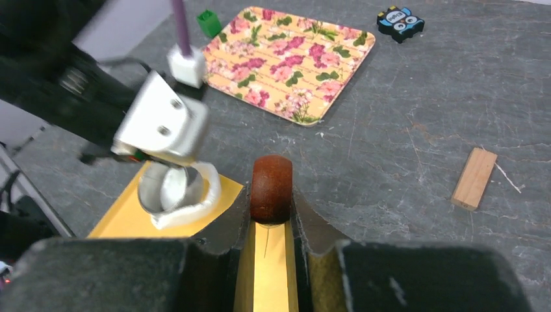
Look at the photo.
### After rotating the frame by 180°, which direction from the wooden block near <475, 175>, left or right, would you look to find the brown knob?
right

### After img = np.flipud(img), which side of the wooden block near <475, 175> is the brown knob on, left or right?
left

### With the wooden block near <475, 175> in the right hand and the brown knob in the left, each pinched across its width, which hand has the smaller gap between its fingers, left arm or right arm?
left arm

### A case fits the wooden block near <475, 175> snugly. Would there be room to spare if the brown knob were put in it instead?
yes

